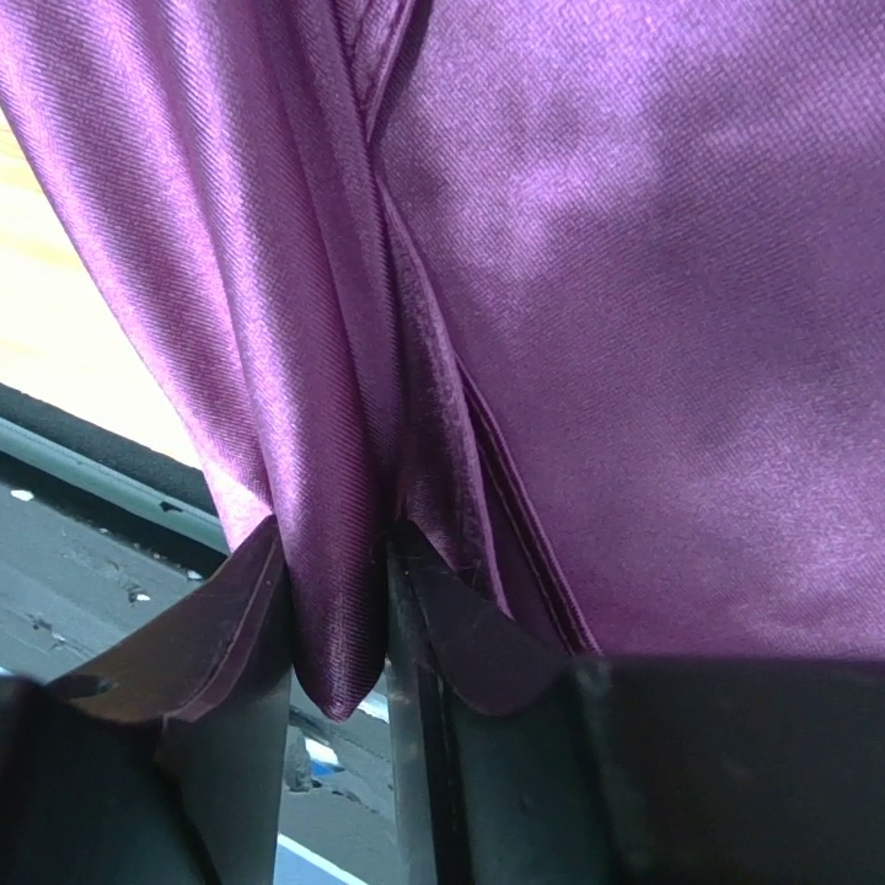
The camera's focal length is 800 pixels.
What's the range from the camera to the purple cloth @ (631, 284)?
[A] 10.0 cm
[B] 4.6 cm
A
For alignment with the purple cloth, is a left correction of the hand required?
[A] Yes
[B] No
B
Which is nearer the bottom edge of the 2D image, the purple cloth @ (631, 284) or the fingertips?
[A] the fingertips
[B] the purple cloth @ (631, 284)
A
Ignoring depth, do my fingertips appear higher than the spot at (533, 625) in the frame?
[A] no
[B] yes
B
